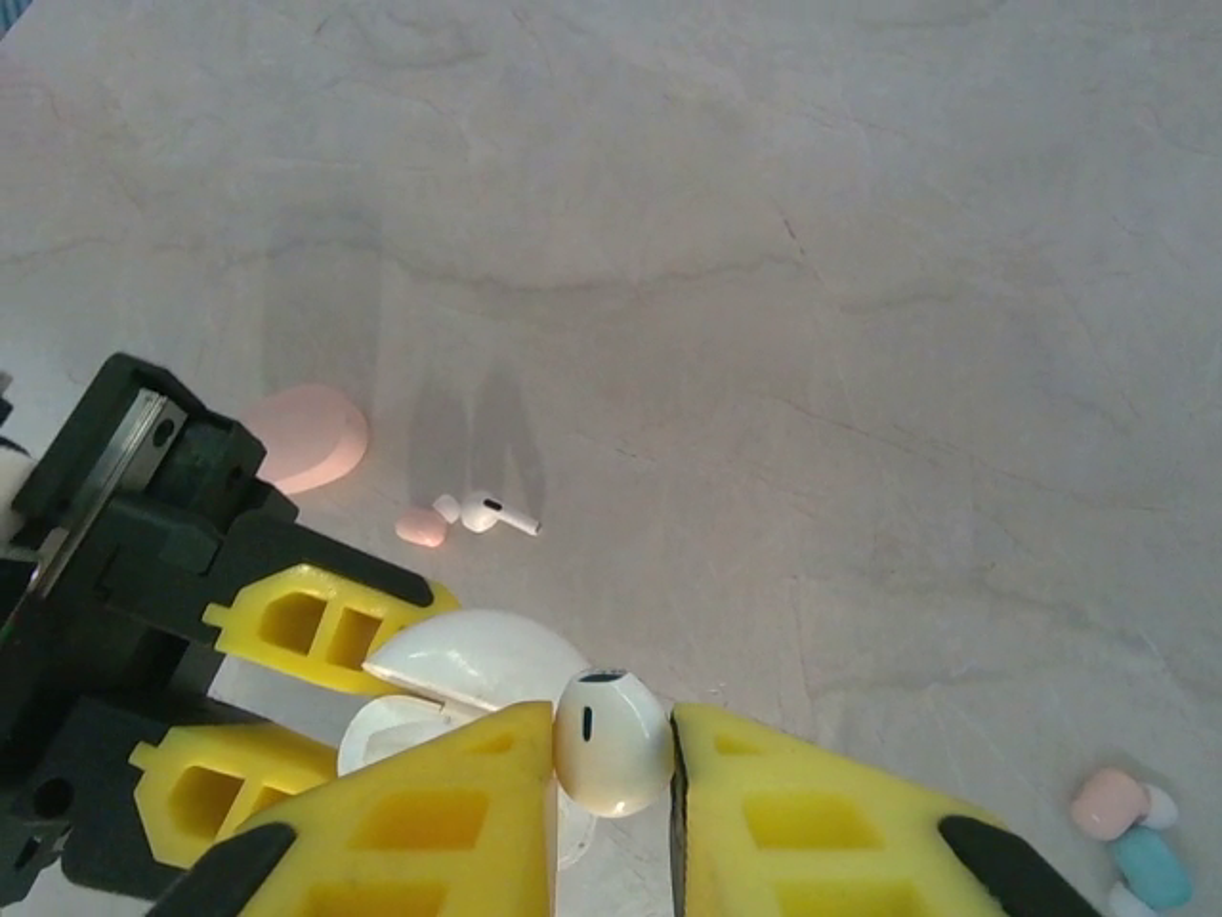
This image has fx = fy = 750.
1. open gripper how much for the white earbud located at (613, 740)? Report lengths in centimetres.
1.3
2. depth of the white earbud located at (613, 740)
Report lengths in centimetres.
8.0
